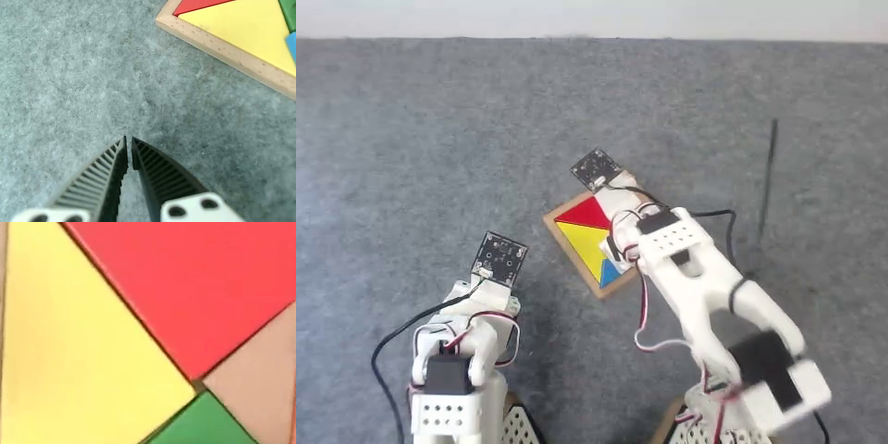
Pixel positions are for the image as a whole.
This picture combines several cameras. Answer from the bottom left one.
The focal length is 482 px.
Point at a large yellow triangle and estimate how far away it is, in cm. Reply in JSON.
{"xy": [77, 385], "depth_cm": 12.8}
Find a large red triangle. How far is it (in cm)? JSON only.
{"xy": [212, 266], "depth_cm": 12.6}
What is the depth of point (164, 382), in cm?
12.9
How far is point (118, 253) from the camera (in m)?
0.124
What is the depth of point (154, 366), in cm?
12.9
